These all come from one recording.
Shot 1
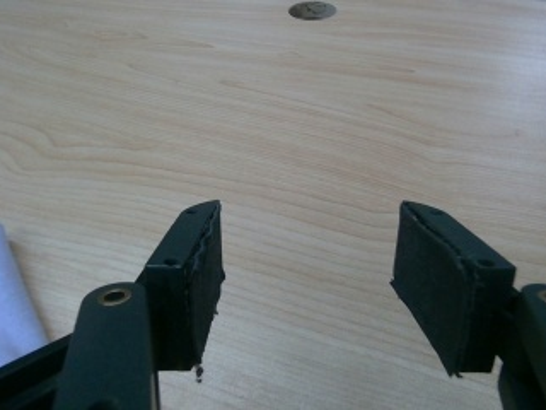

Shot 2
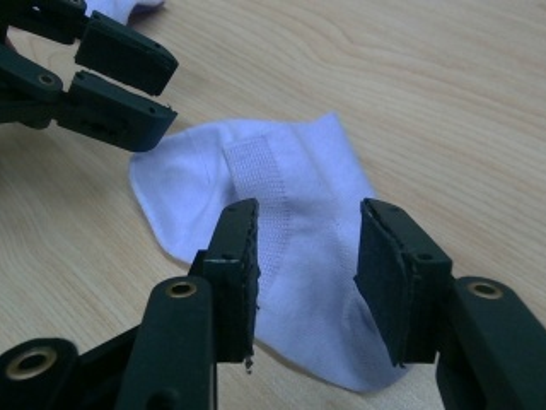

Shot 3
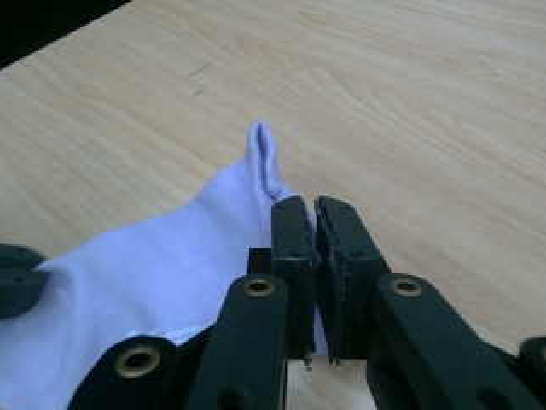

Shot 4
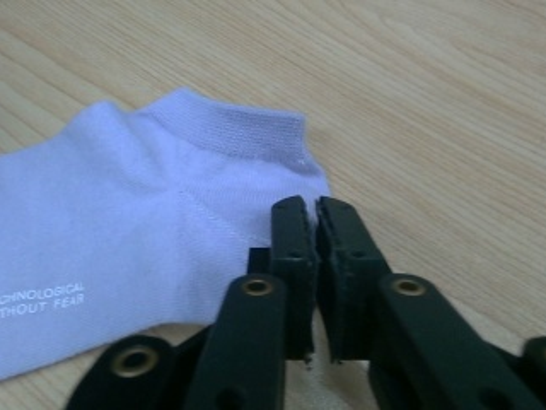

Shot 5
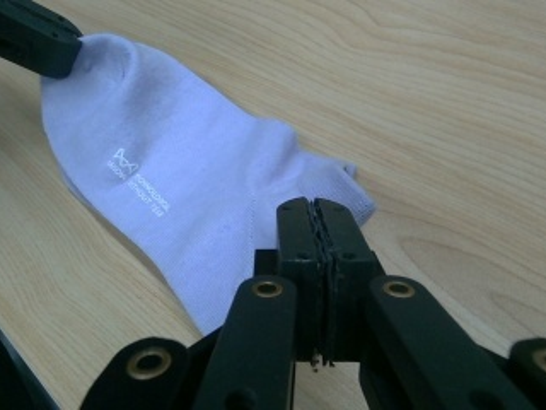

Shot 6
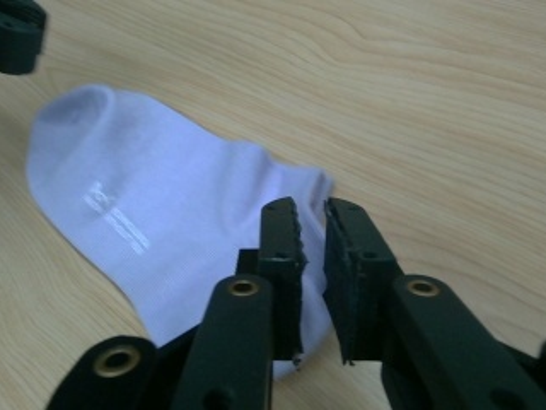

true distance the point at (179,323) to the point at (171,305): 1.1 cm
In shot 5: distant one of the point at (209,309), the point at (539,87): The point at (539,87)
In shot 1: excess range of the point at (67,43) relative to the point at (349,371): 21.3 cm
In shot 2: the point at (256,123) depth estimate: 18.4 cm
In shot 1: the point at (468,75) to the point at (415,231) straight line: 24.9 cm
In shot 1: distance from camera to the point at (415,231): 8.6 cm
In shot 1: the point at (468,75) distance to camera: 28.0 cm
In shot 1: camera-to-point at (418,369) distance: 14.1 cm
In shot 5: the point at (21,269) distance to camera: 17.0 cm
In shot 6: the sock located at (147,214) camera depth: 16.8 cm
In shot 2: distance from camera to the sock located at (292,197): 13.5 cm
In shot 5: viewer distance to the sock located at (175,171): 17.5 cm
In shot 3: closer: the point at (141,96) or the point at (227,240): The point at (227,240)
